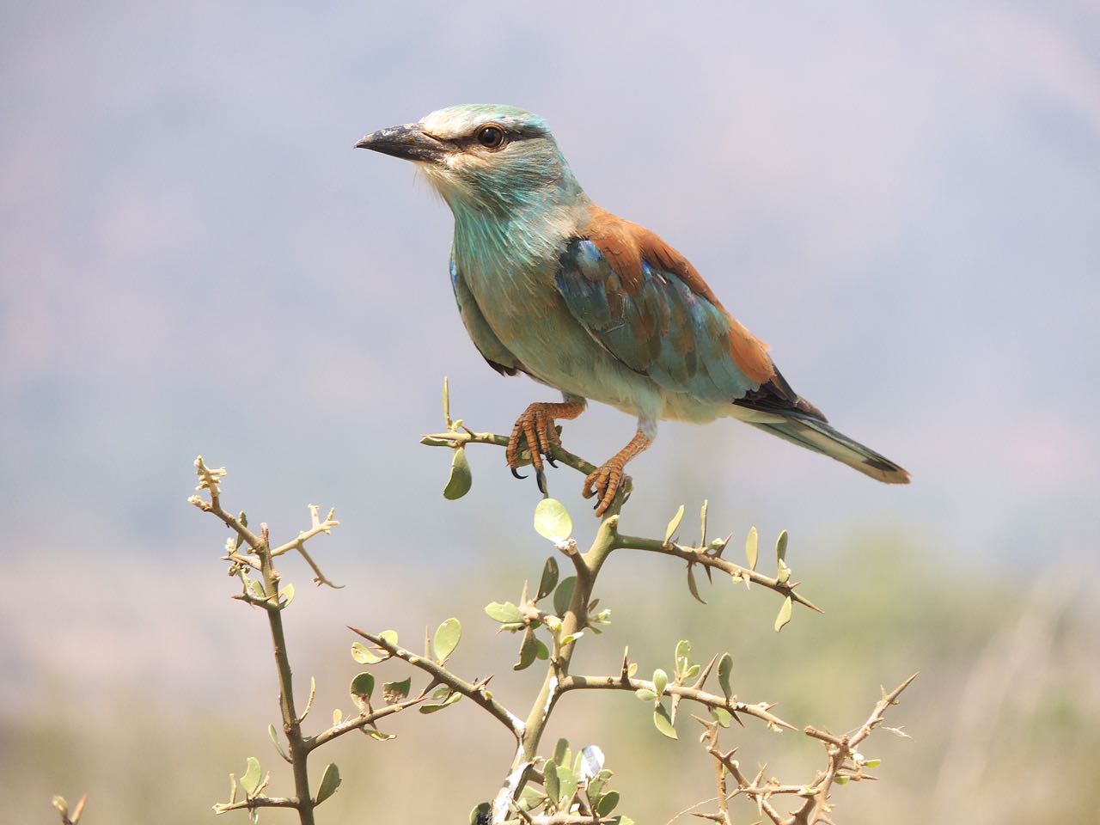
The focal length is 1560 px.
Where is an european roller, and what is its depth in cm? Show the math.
Pixel: (593, 298)
Edges: (395, 126), (901, 483)
Span in the image = sqrt((901 - 395)^2 + (483 - 126)^2) = 619 px
True span: about 27.0 cm
Depth = focal length * true span / span in the image = 1560 * 27.0 / 619 = 68.0 cm
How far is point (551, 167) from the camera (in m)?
0.68
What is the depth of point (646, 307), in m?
0.69
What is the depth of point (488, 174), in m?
0.67
